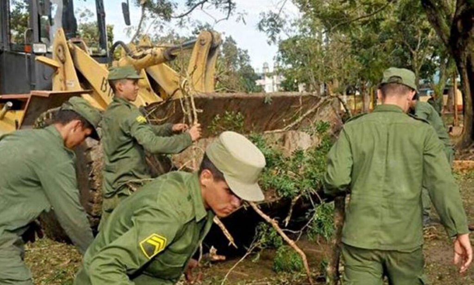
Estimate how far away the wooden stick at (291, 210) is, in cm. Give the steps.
Edges: (300, 193), (284, 226)
Actual size ~ 29.8 cm
Size in the image = sqrt((300 - 284)**2 + (226 - 193)**2) = 37 px
Focal length ~ 700 px
Depth = focal length * actual size / size in the image = 700 * 29.8 / 37 = 563.8 cm
